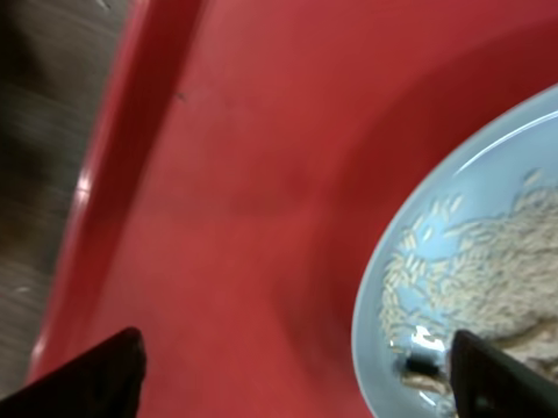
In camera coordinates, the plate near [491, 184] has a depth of 13.6 cm.
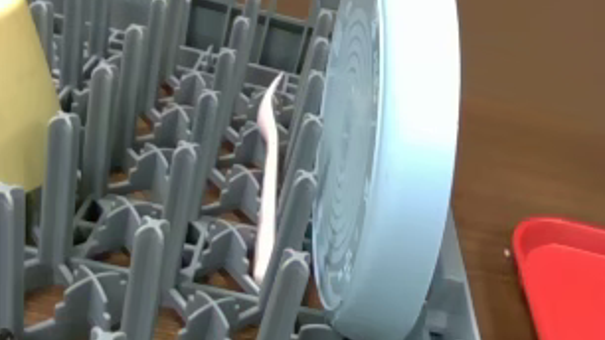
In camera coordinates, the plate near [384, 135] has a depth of 20.6 cm.
